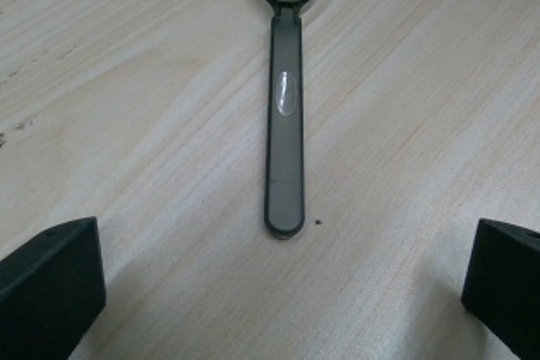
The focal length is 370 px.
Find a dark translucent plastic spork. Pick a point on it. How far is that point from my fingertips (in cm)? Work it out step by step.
Where the fingertips would meet: at (284, 227), depth ~ 11.2 cm
Dark translucent plastic spork: at (283, 206), depth ~ 10.7 cm
Forward = object depth - fingertip depth = 10.7 - 11.2 = -0.5 cm
Right of the fingertips ~ -0.1 cm
Down from the fingertips ~ -0.6 cm
Straight-line distance = sqrt(forward**2 + right**2 + down**2) = sqrt((-0.5)**2 + (-0.1)**2 + (-0.6)**2) = 0.8 cm
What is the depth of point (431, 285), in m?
0.101
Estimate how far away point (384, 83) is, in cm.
13.2
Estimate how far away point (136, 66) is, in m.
0.135
